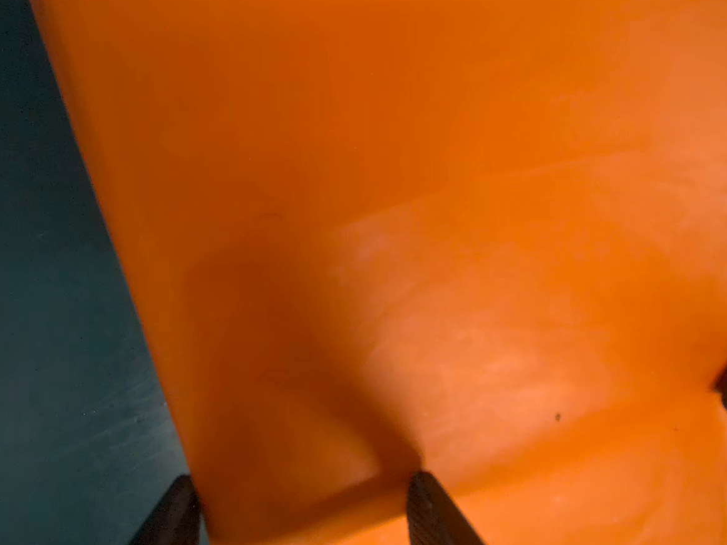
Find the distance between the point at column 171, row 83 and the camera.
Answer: 0.068 m
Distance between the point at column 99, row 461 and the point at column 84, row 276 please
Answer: 0.070 m
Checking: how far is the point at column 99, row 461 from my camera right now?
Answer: 0.151 m
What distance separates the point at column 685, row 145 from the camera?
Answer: 0.097 m
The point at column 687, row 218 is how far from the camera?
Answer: 0.101 m
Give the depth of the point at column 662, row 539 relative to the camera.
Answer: 0.129 m
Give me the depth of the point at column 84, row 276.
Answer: 0.133 m
